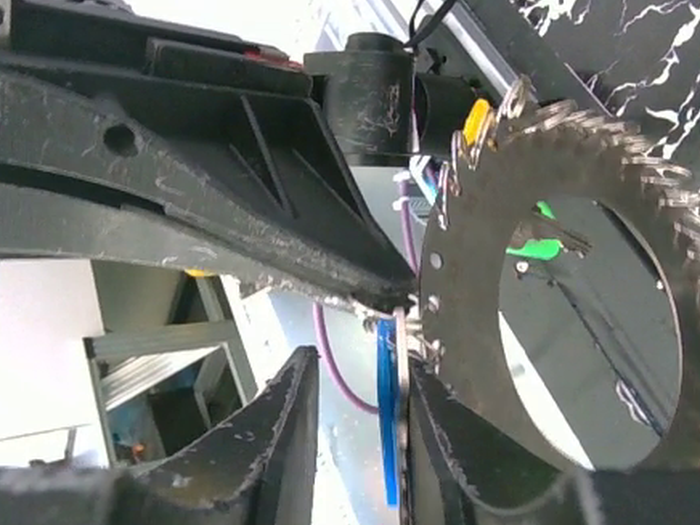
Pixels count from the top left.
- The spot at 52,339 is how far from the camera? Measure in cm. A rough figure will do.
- Looks like 221 centimeters.
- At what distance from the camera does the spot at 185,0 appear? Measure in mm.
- The spot at 185,0 sits about 679 millimeters away.
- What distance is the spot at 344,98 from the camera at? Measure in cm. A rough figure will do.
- Looks like 41 centimeters.
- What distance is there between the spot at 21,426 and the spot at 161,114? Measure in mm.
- It comes to 2326 millimeters.
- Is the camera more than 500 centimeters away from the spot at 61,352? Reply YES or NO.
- NO
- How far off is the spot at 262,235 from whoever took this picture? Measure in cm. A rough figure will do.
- Its depth is about 16 centimeters.
